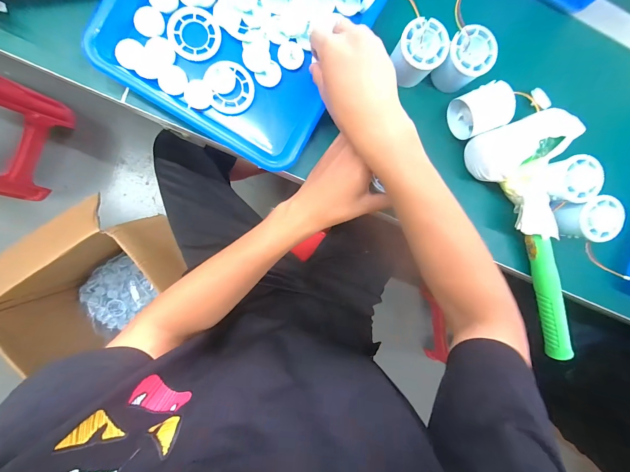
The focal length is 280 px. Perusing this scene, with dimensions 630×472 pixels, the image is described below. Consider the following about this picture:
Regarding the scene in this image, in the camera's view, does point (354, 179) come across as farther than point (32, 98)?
No

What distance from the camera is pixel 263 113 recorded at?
0.346 metres

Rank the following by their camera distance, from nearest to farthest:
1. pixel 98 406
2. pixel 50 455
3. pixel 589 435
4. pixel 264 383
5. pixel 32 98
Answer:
pixel 50 455, pixel 98 406, pixel 264 383, pixel 589 435, pixel 32 98

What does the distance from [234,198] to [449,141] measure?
0.379 meters

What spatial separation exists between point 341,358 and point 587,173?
0.365 metres

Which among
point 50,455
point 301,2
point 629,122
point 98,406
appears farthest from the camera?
point 629,122

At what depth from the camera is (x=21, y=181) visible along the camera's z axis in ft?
2.963

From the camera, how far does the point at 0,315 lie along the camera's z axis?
65.3 centimetres

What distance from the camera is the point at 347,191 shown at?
1.023 ft

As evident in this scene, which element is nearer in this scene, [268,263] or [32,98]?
[268,263]

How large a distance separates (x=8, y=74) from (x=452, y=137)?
142.1cm

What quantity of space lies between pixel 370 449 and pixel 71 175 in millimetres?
1271

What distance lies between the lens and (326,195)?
0.311 meters

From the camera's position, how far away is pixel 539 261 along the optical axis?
37.2 centimetres

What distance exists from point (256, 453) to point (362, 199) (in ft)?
0.836

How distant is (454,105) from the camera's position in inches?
14.44

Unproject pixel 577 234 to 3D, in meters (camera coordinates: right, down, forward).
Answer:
(0.334, -0.001, 0.356)

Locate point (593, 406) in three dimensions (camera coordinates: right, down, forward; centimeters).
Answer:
(51.3, 31.4, 51.5)

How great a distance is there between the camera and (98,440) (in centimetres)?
21.0

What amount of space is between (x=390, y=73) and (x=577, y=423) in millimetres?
744

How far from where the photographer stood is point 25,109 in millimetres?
798

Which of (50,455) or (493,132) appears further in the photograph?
(493,132)

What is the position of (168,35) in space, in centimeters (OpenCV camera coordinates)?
(-16.8, -23.0, 32.1)
